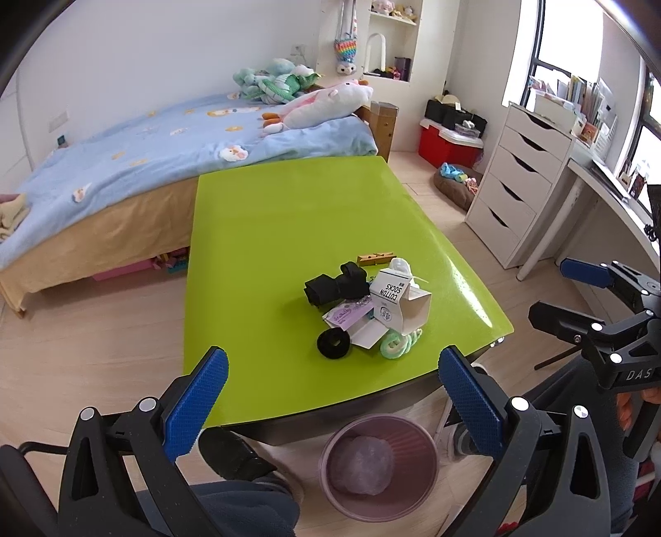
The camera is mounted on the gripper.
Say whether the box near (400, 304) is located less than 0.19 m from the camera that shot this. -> No.
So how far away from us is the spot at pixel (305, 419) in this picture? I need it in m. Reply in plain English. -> The spot at pixel (305, 419) sits 0.281 m from the camera.
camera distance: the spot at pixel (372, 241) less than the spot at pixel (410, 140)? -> Yes.
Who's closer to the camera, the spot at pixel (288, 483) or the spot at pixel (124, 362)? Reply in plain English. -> Weighing the spot at pixel (288, 483) against the spot at pixel (124, 362) for camera distance, the nearer is the spot at pixel (288, 483).
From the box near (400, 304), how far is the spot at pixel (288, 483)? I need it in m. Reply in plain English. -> From the box near (400, 304) to the spot at pixel (288, 483) it is 0.510 m.
